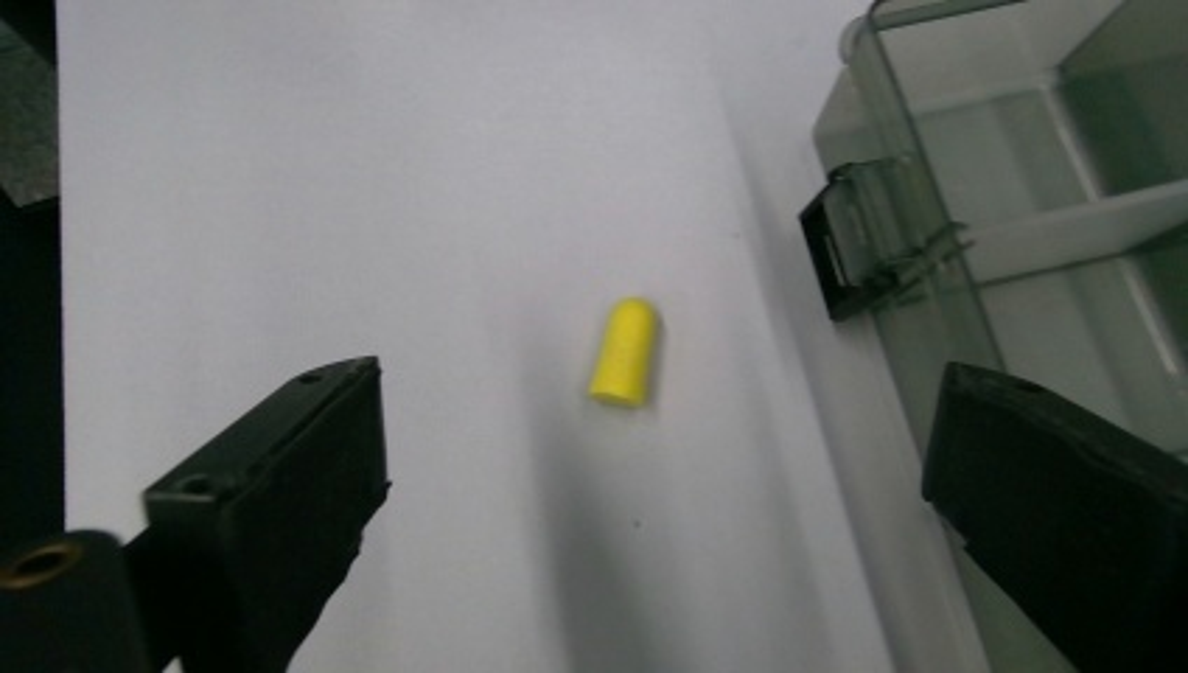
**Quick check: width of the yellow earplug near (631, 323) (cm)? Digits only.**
1.1

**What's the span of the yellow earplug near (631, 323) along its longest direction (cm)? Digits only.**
2.4

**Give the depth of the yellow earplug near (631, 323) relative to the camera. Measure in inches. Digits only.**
5.4

